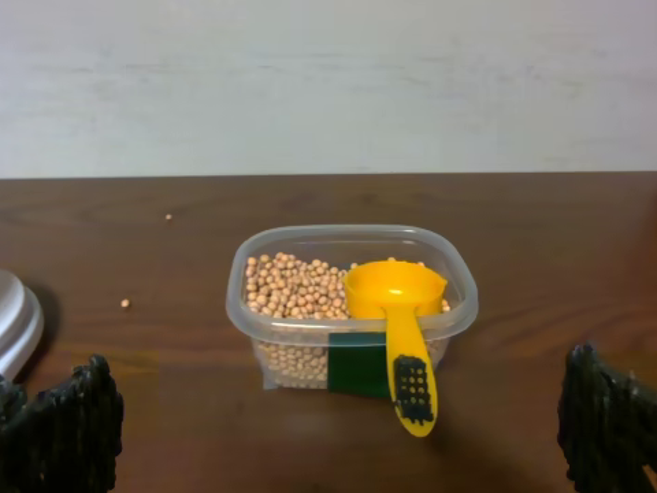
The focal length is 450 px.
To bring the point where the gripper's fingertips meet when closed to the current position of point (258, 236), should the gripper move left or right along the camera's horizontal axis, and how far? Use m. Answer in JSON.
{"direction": "left", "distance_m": 0.053}

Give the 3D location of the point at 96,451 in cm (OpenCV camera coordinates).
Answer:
(-4.7, 4.2, 9.0)

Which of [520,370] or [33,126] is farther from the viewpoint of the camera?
[33,126]

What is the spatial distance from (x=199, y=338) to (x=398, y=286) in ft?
0.526

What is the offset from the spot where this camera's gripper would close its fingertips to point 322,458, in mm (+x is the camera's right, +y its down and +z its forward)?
(-4, 91, 168)

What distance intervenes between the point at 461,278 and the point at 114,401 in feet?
0.769

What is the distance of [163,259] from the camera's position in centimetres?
44.1

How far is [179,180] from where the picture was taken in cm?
60.4

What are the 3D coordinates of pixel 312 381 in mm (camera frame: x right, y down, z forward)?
(-10, 88, 290)

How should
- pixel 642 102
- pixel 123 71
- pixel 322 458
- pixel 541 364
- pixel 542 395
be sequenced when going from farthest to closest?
pixel 642 102
pixel 123 71
pixel 541 364
pixel 542 395
pixel 322 458

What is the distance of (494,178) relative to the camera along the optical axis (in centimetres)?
61.7

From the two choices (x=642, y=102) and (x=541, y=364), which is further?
(x=642, y=102)

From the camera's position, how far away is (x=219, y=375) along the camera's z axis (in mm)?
316

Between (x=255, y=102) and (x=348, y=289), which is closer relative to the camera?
(x=348, y=289)

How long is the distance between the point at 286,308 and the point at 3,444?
0.229 metres

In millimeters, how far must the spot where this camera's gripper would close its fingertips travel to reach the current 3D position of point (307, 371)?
193

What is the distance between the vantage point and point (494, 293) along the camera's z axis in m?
0.396

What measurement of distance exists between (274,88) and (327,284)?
0.329 meters

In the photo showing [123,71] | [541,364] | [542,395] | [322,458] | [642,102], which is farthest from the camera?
[642,102]

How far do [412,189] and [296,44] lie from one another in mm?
231

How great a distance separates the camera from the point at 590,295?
394mm

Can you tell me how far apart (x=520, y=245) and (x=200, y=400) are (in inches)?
13.72

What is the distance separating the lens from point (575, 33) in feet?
1.785

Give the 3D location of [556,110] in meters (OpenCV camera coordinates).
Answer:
(0.307, -0.184, 0.593)

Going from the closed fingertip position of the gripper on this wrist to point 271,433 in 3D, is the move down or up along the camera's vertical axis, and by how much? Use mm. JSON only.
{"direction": "down", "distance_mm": 82}

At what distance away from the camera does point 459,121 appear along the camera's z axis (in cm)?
59.3

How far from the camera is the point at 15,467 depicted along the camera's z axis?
0.069 metres
